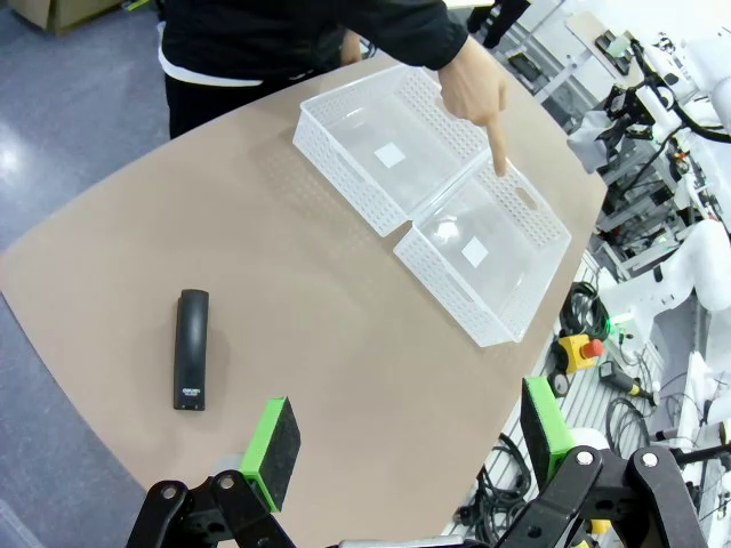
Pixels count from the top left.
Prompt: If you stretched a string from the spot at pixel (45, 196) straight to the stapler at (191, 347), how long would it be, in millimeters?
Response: 1379

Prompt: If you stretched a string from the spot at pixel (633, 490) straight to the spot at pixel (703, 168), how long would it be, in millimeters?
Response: 2618

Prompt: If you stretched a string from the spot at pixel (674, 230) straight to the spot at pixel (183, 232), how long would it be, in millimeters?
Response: 2739

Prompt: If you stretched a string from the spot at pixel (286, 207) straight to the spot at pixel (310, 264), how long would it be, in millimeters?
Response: 84

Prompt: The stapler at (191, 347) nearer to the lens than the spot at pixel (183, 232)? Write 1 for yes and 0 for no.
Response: 1

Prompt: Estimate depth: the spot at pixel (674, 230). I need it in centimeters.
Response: 210

